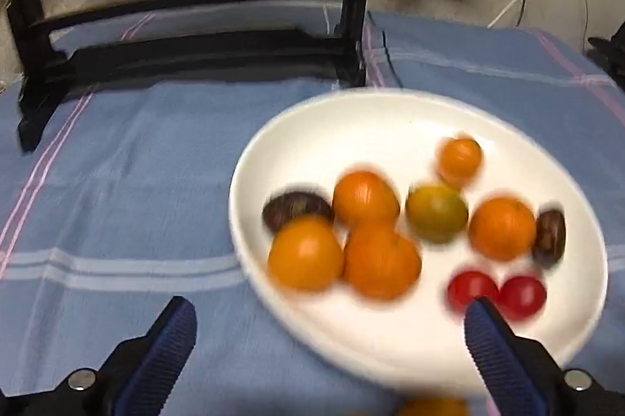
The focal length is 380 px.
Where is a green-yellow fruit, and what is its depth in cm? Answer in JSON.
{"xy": [435, 212], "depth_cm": 22.2}
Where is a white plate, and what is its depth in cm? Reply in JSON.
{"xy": [272, 140], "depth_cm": 26.4}
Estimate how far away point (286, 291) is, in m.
0.19
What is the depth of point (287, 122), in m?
0.28
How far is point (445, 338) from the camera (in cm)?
19.3
